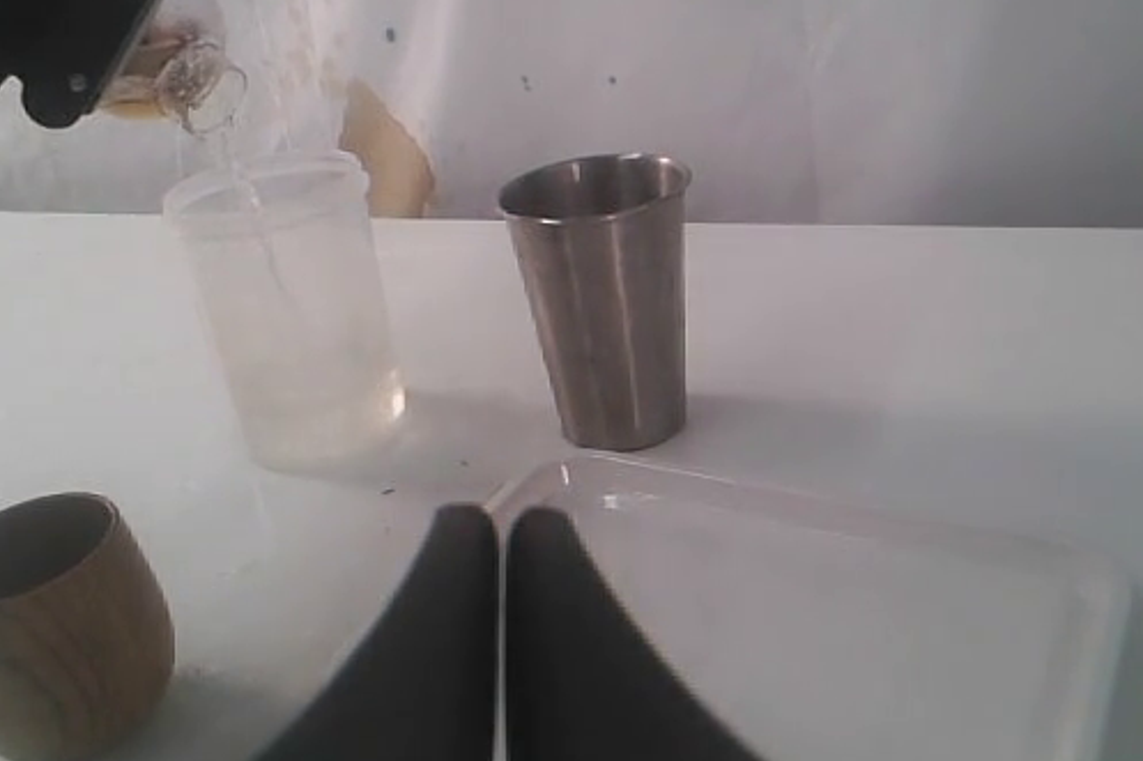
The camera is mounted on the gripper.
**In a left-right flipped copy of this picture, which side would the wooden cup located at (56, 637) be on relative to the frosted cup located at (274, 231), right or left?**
right

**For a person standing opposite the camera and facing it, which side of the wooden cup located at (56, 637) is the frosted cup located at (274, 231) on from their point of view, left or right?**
left

